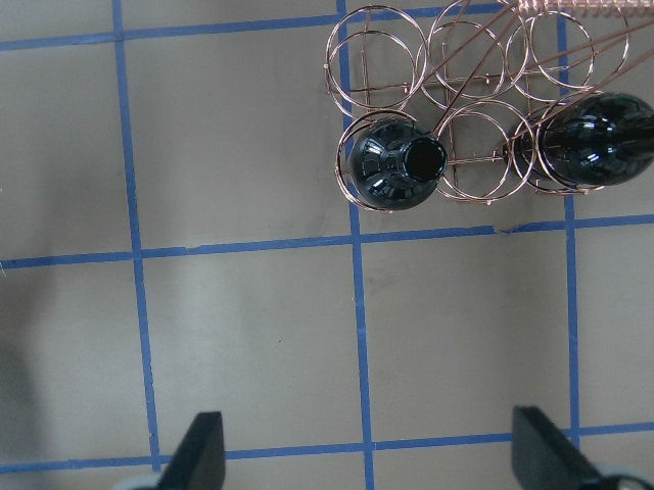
How far above or below the gripper's pointing line does the bottle at [399, 160] sit in the in-hand camera in inches? Reply in plain English.
Answer: Moving 3.8 in up aligns it.
sideways move needed to align with the bottle at [399, 160] in inches? Reply in plain English.
Answer: 1.1 in to the right or so.
What is the forward (approach-axis) distance from the jaw tips to the bottle at [399, 160] in inches? Reply in plain English.
Answer: Still 4.8 in.
